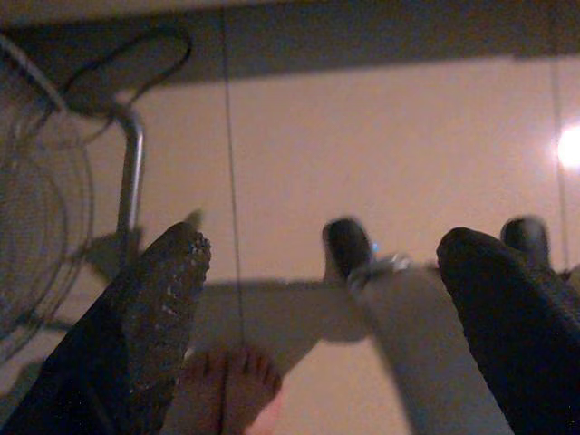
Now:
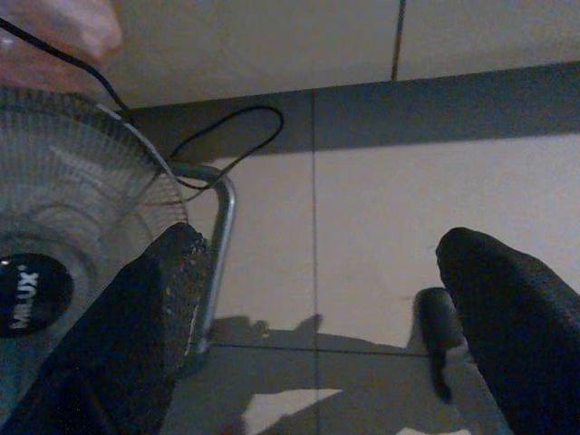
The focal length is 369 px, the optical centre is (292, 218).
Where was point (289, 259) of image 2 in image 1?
[206, 197]
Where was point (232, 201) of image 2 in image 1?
[140, 139]
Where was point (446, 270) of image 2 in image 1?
on the gripper
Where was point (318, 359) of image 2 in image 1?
[241, 299]
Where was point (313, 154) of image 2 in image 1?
[226, 83]
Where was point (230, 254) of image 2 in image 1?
[142, 195]
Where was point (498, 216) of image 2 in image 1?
[414, 141]
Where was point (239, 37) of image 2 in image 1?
out of view
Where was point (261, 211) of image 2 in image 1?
[173, 147]
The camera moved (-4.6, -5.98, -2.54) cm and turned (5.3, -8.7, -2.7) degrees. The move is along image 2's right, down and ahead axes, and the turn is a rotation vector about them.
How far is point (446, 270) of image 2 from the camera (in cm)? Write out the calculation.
In image 1: it moves with the camera, so can't triangulate
Depth ≈ 9.9 cm
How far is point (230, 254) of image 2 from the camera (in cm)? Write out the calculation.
In image 1: (142, 195)
Lens distortion: small
Without the rotation = (142, 195) rotated by (-5.3, 8.7, 2.7) degrees = (205, 224)
Parallax in y = 224 − 254 = -30 px
Pixels from centre = 224 − 218 = 6 px
Depth = (focal length × move down − pixels from centre × move ahead) / parallax = (369 × (-5.98) − 6 × (-2.54)) / (-30) = (-2206.62 − (-15.24)) / (-30) = -2191.38 / (-30) = 73.0 cm
